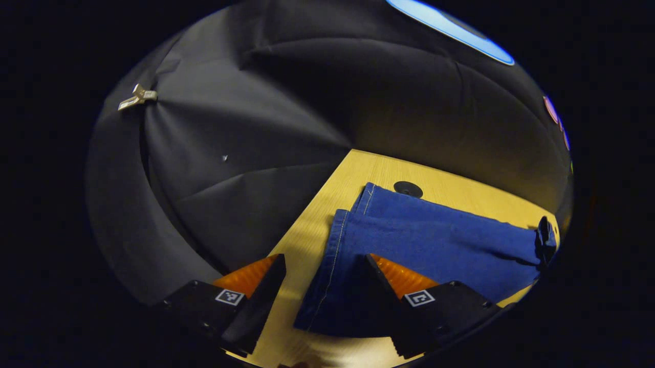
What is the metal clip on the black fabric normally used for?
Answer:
A clip like that is normally used to hold fabric or other material in place.
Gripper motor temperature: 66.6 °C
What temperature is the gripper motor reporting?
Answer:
66.6 °C
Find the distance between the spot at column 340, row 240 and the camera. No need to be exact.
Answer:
approx. 18 cm
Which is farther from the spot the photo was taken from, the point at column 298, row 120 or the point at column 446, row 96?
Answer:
the point at column 298, row 120
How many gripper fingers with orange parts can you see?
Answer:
There are two gripper fingers with orange parts.
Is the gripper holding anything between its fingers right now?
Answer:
No, nothing
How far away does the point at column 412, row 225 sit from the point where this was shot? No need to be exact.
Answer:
approx. 19 cm
